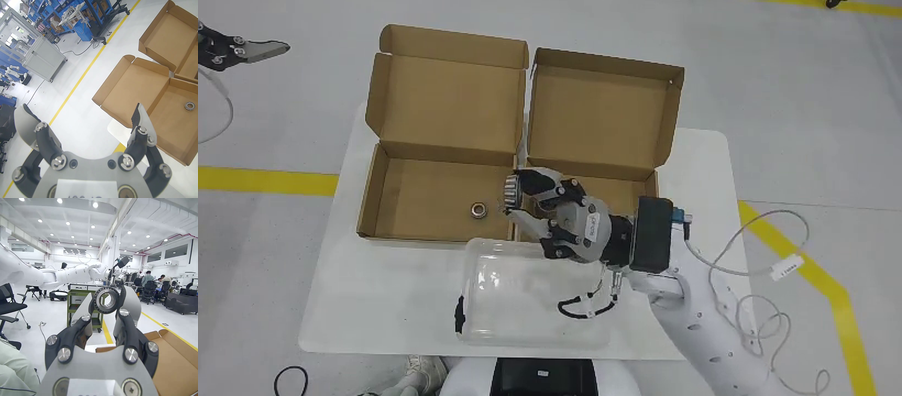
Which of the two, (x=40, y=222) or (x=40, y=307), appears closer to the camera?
(x=40, y=307)

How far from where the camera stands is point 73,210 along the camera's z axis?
3.317 metres

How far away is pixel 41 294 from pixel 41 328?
2530 mm

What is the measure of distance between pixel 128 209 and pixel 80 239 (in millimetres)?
4156

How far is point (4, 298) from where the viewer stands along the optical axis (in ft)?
4.930

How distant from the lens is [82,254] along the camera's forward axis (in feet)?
21.171

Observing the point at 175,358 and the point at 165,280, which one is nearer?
the point at 175,358

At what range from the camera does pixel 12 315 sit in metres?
2.040

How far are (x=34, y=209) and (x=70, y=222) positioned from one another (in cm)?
153.9

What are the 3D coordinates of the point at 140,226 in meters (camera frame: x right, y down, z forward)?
(1.957, -3.345, 3.888)

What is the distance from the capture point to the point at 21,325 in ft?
5.751

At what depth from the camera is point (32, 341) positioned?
1.399 m

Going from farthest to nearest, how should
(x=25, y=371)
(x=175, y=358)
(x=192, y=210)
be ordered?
(x=192, y=210) > (x=25, y=371) > (x=175, y=358)

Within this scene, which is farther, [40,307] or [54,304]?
[54,304]

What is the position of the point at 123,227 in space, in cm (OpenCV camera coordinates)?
(119.0, -342.7, 412.8)

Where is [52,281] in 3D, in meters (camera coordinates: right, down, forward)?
(-0.264, -0.088, 0.516)

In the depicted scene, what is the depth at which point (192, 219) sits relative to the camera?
2.636m

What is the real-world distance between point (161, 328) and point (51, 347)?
8.154ft

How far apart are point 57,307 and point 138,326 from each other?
228.7 cm

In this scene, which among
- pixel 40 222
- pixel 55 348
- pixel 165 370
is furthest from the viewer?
pixel 40 222

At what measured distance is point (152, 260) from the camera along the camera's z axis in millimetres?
6328

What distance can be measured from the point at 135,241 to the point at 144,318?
206.45 inches

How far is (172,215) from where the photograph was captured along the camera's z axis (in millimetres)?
2657
